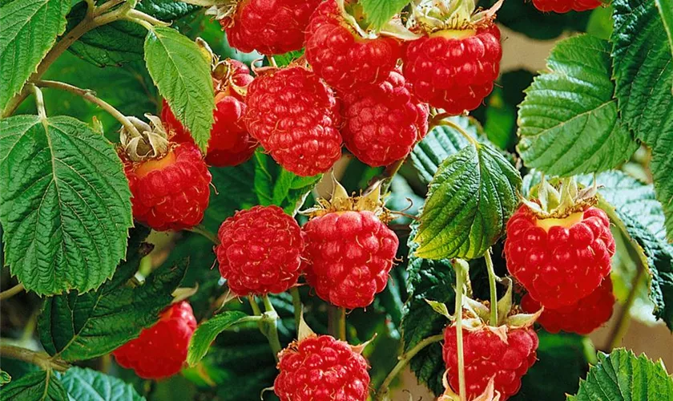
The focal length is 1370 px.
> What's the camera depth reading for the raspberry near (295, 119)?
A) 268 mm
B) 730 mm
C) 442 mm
A
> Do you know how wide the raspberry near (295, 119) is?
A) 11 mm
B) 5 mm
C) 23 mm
C
